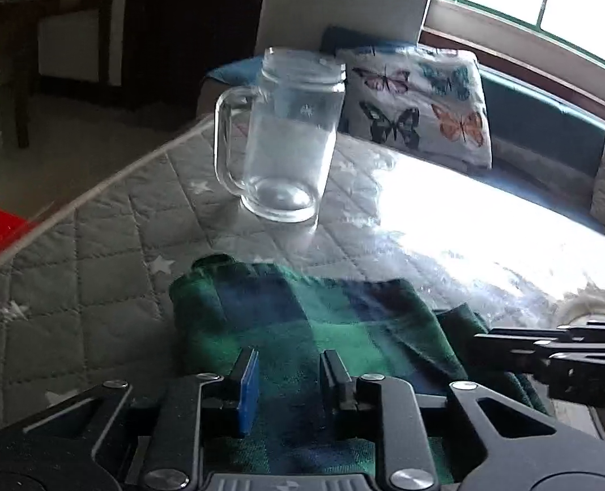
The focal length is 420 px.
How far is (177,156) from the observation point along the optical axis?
1.536ft

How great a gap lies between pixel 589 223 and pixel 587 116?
0.539 m

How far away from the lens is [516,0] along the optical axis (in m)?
2.115

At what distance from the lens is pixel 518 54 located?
2170 millimetres

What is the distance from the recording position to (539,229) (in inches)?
19.85

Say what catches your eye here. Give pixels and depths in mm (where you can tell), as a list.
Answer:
- cloth (314, 318): 236 mm
- dark wooden side table (25, 13): 1594 mm
- clear glass mug (284, 142)

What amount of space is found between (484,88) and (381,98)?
1.802ft

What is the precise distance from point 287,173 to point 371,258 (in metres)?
0.106

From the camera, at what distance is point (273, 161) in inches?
14.42

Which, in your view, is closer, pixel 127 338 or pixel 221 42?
pixel 127 338

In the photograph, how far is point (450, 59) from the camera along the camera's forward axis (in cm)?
158.2

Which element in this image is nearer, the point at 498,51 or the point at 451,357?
the point at 451,357

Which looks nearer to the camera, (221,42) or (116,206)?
(116,206)

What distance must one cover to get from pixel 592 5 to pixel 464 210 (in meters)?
2.672

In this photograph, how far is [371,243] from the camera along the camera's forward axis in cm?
39.3

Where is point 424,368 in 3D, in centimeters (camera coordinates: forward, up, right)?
(23.8, -7.3, 7.3)

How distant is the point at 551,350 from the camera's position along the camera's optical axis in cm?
17.1

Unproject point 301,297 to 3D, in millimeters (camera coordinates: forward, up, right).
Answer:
(247, -31, -1)
